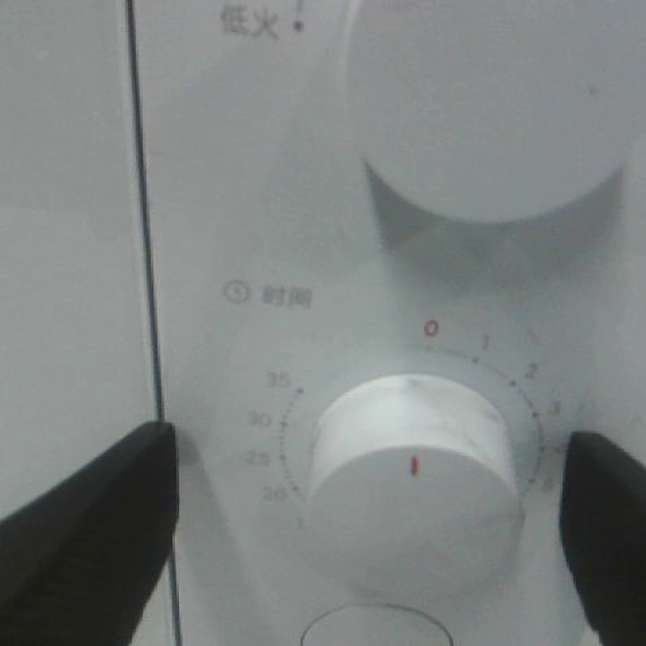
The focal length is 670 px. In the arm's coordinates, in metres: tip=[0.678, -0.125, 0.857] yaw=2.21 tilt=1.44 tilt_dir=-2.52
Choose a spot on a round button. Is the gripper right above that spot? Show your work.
Round button: pixel (494, 108)
Spot straight below the gripper: (378, 472)
Error right in the image ≈ 0.003 m
Error up in the image ≈ -0.014 m, after correcting for the viewing angle (in raw pixels, the point is above the landing spot)
Image right, in the arm's axes = (cos(yaw), sin(yaw)) = (cos(2.21), sin(2.21)) = (-0.597, 0.803)
Image up, in the arm's axes = (-sin(yaw), cos(yaw)) = (-0.803, -0.597)
Move = error right × image right + error up × image up = 0.003 × (-0.597, 0.803) + (-0.014) × (-0.803, -0.597) = (0.009, 0.011) m
Goal = tip + move = (0.678, -0.125) + (0.009, 0.011) = (0.687, -0.114) m
Length of the move = √(0.009² + 0.011²) = 0.014 m
Lined up (within 0.02 m)? 0.014 < 0.02, so yes
